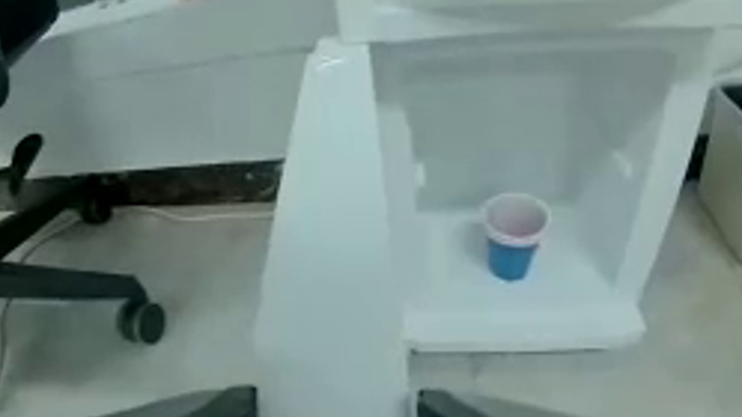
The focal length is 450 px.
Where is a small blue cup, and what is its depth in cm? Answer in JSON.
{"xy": [514, 221], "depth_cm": 48.2}
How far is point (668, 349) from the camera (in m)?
0.45
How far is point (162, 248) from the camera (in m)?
0.76
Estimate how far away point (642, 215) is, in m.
0.39
